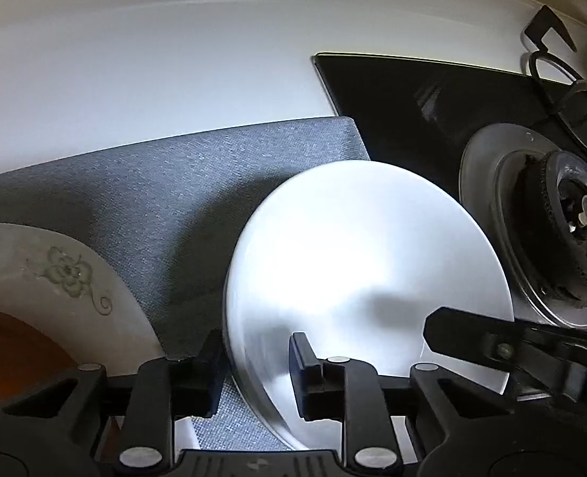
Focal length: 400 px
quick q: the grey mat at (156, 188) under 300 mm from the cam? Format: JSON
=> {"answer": true}
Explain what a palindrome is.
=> A palindrome is a word or phrase that reads the same forwards and backwards, such as "level".
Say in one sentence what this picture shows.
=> A black gripper is held over a white bowl on a kitchen surface, next to a stove and a flower-patterned dish.
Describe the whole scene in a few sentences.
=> A plain white bowl sits in the middle, partly hidden by the black fingers of a gripper. To its left is part of a white dish with a floral design and something brown inside, and to its right is a black stovetop with a round burner. A grey surface lies beneath the bowl, with a white area behind it.
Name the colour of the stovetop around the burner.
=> Black
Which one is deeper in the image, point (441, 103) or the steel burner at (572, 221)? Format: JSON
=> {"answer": "point (441, 103)"}
